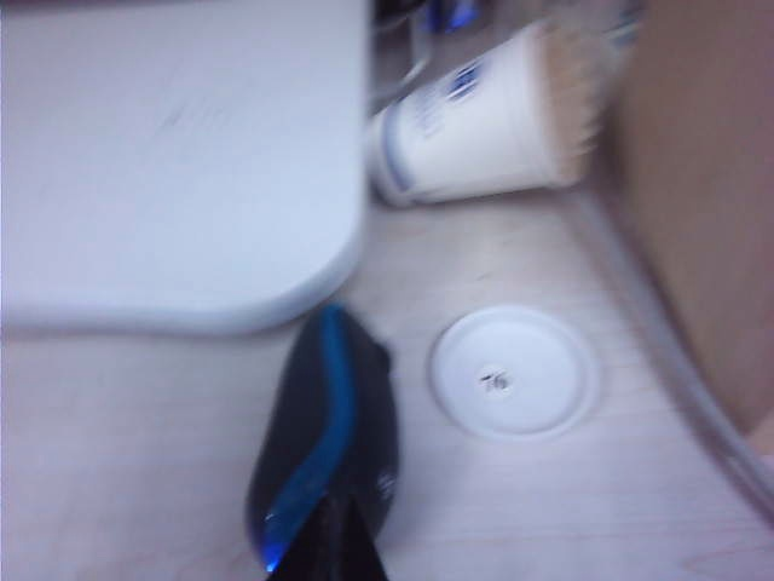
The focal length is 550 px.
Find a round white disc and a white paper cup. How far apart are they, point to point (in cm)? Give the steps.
Round white disc: at (514, 372), depth: about 24.1 cm
White paper cup: at (484, 121), depth: about 24.9 cm
Offset across the image: about 11.3 cm
Depth offset = 24.9 - 24.1 = 0.8 cm
Total distance = sqrt(offset across the image^2 + depth offset^2) = sqrt(11.3^2 + 0.8^2) = 11.3 cm
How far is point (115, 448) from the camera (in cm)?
23.9
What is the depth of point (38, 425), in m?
0.249
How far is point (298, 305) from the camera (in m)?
0.220
